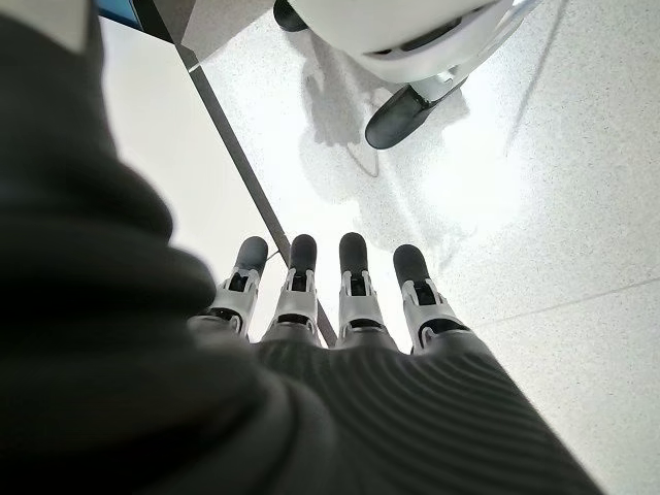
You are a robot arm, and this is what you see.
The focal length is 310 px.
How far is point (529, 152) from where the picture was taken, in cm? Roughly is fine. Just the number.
48
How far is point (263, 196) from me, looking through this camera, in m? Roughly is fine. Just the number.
0.62
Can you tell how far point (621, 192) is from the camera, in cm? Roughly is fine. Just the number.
44
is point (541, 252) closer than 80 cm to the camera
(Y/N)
Y
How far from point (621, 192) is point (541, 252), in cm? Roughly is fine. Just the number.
13
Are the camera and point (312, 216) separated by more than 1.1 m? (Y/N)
N
